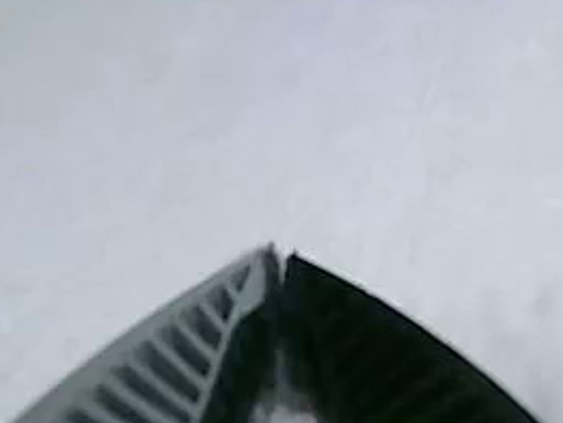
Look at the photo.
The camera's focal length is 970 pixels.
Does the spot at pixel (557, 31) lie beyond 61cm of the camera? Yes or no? No.
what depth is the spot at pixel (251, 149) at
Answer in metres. About 0.341m.
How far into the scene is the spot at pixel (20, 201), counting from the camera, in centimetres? About 35.8cm.
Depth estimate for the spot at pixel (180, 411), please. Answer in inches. About 4.2in.
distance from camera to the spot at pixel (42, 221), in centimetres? About 34.7cm.
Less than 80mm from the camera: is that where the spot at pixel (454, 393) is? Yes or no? No.
